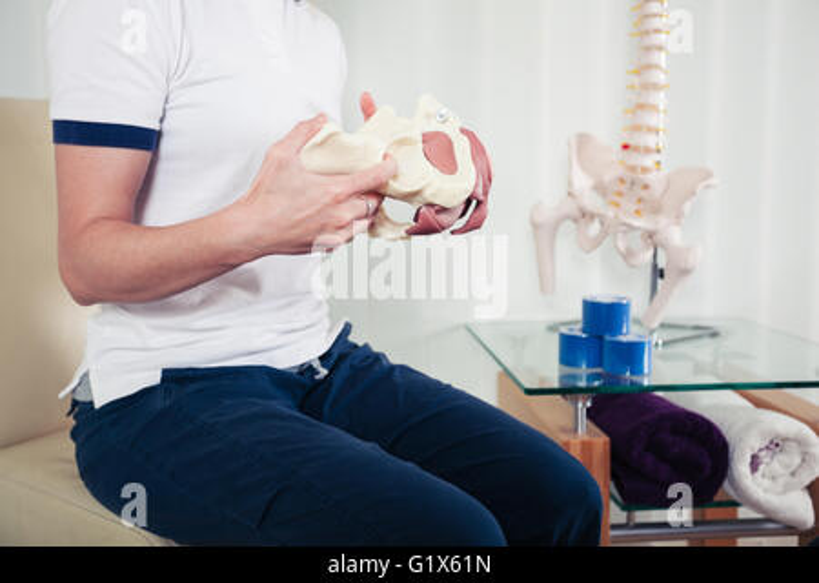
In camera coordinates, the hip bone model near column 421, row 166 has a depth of 110 centimetres.
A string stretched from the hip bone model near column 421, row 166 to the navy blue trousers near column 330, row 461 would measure 30 centimetres.
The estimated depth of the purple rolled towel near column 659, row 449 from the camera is 153 centimetres.
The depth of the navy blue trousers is 106 centimetres.
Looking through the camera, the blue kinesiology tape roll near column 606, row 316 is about 157 centimetres away.
